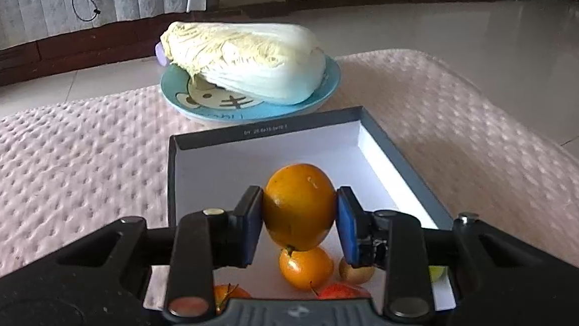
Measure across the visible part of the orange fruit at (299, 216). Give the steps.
Physical size ≈ 3.4 cm
Opposite edges: (299, 164), (299, 250)
Size in pixels = 250 − 164 = 86 px
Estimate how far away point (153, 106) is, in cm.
41.0
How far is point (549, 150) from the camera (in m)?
0.338
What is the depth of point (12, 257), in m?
0.218
